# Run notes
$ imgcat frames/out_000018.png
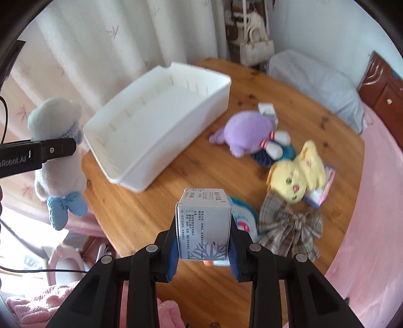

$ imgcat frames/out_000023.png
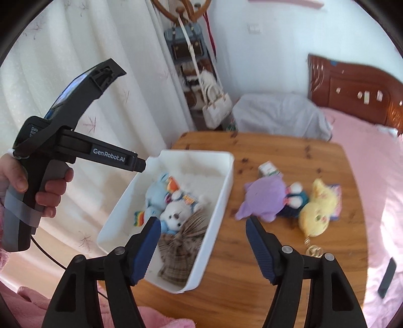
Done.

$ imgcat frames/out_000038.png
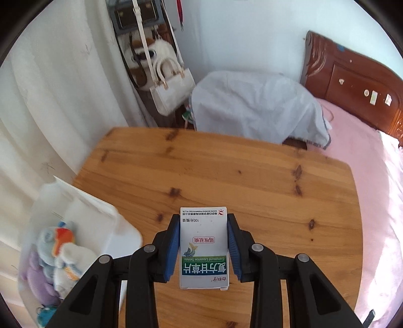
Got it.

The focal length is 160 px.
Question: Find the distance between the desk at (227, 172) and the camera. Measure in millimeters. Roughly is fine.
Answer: Looks like 262 millimeters.

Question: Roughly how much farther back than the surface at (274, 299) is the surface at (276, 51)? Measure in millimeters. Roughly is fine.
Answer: 510 millimeters farther.

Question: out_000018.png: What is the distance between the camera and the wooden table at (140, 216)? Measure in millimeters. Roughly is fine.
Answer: Close to 301 millimeters.

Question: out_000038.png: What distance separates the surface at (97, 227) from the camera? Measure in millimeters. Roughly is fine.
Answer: Close to 217 millimeters.

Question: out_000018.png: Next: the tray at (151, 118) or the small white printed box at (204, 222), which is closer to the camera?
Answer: The small white printed box.

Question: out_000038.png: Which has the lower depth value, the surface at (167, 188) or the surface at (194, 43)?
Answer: It's the surface at (167, 188).

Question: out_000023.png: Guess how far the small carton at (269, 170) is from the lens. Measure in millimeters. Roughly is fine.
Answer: That's 360 millimeters.

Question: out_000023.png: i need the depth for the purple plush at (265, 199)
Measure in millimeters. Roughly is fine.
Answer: The camera is 286 millimeters from the purple plush at (265, 199).

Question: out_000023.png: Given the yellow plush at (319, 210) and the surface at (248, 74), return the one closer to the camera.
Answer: The yellow plush at (319, 210), it seems.

